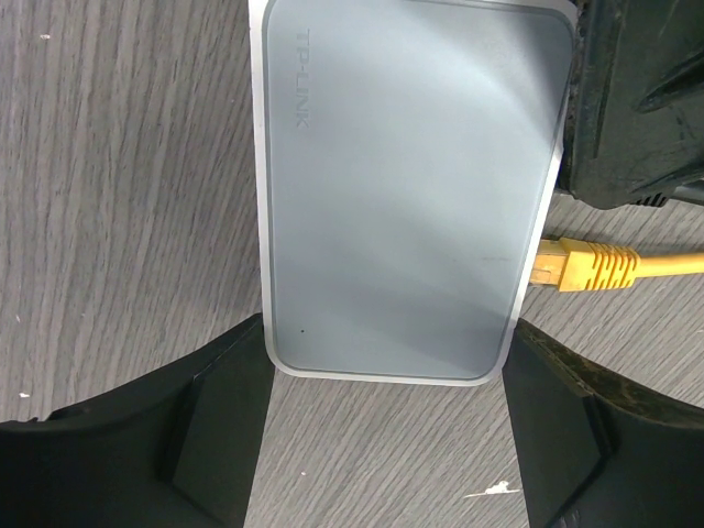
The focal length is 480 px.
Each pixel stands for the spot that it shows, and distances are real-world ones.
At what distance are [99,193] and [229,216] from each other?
3.6cm

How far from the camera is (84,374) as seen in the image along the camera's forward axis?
17.7cm

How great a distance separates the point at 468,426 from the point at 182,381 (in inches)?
4.84

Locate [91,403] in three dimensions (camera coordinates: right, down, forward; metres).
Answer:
(-0.043, 0.023, 0.082)

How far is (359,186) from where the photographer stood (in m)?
0.11

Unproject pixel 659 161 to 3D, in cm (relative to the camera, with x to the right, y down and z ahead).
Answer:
(6.5, -2.2, 9.4)

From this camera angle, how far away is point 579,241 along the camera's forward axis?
0.420 ft

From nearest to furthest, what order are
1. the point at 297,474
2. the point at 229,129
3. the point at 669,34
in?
1. the point at 669,34
2. the point at 229,129
3. the point at 297,474

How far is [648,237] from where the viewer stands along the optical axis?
135 mm

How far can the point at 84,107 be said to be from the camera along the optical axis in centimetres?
12.9

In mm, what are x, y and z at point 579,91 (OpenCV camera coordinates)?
(42, -32, 84)

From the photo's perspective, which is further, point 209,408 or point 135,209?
point 135,209

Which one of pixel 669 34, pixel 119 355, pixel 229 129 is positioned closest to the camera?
pixel 669 34

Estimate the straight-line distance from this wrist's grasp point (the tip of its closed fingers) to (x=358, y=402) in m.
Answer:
0.04

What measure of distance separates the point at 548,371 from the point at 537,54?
0.215ft

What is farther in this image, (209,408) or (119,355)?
(119,355)

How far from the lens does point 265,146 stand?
10.7 centimetres

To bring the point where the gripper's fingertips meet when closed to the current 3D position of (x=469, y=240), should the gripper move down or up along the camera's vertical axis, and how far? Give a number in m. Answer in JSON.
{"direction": "up", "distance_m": 0.024}

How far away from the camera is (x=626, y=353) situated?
0.16 m

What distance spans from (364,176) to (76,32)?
7.8 centimetres

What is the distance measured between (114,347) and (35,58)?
0.09m

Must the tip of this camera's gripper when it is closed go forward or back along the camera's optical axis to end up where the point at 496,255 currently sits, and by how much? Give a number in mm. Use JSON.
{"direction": "back", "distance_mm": 33}

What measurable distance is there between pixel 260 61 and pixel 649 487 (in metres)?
0.10

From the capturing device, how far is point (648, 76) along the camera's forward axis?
0.08 metres

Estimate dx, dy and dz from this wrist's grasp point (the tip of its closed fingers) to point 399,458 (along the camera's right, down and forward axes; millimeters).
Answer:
(9, 60, 42)

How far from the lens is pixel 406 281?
0.12 meters
